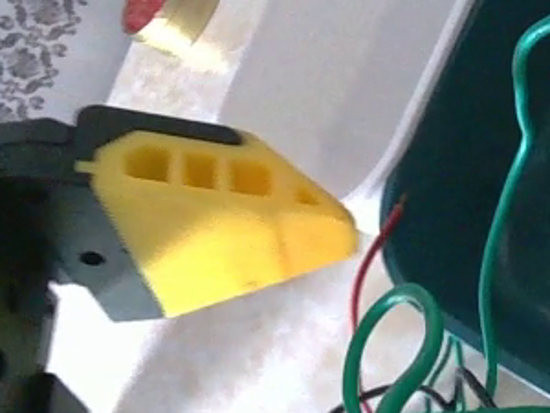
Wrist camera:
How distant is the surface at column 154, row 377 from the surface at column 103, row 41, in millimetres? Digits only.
432
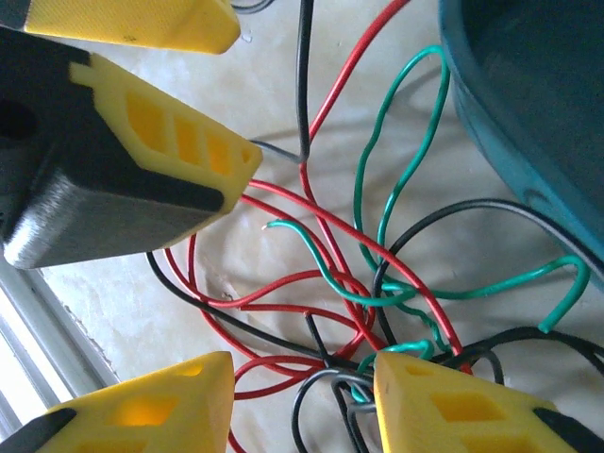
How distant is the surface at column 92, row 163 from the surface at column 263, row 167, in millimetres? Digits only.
122
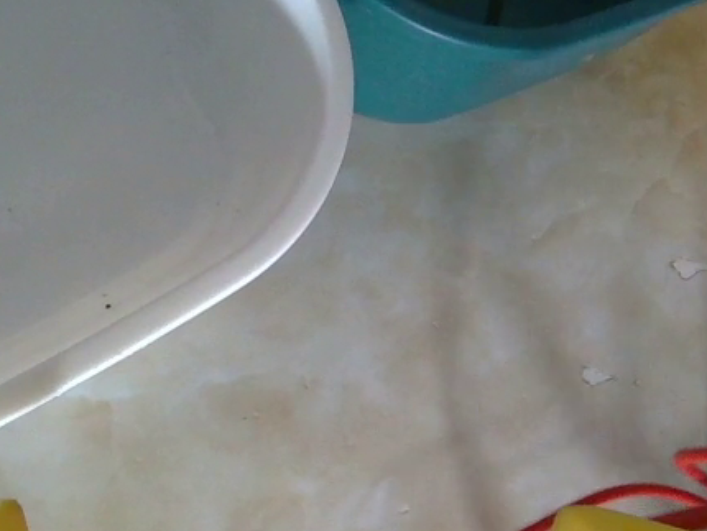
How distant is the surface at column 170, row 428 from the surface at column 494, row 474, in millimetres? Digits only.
93
